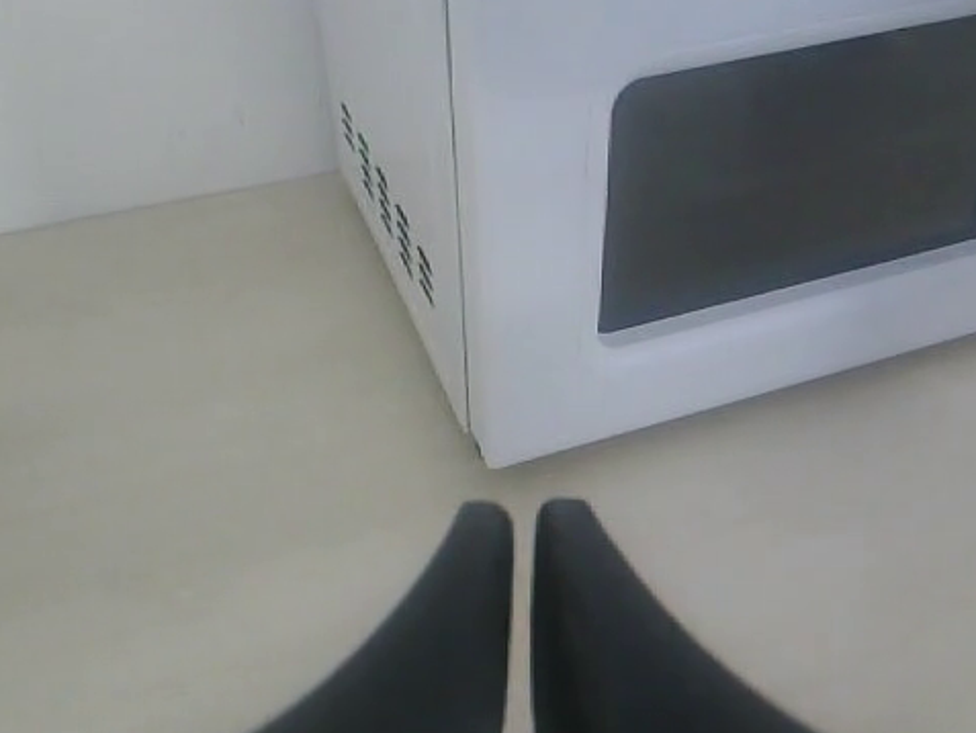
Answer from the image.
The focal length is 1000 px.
[INFO] the microwave near (684, 156) left-right relation to gripper: right
[INFO] TCP approach offset of the microwave near (684, 156) (m): 0.280
[INFO] fingers-to-microwave near (684, 156) vertical offset, gripper frame (m): up: 0.004
